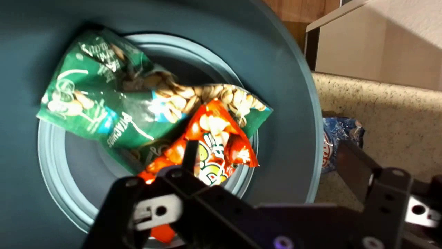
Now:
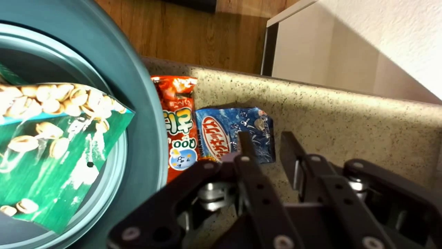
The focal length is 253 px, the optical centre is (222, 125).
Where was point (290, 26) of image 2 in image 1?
[334, 30]
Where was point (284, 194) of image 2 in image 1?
hidden
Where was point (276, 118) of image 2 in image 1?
[369, 116]
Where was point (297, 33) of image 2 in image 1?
[343, 36]
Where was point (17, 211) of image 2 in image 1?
hidden
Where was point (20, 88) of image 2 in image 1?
[193, 89]
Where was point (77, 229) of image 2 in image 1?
hidden
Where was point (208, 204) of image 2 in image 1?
moved
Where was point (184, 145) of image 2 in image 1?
hidden
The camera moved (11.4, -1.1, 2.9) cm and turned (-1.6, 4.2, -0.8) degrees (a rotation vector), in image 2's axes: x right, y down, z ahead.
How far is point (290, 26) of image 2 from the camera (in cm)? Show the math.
In image 1: (334, 30)
Lens distortion: small
Corrected for the turn = (334, 30) rotated by (1.6, -4.2, 0.8) degrees = (315, 26)
Disparity in x = 315 − 290 = 25 px
Pixels from centre = 315 − 222 = 93 px
Depth = (focal length × move right − pixels from centre × move ahead) / disparity = (253 × 11.4 − 93 × 2.9) / 25 = (2884.2 − 269.7) / 25 = 2614.5 / 25 = 104.6 cm
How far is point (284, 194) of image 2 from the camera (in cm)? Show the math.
In image 1: hidden, so can't triangulate
Depth by eye ≈ 38.4 cm
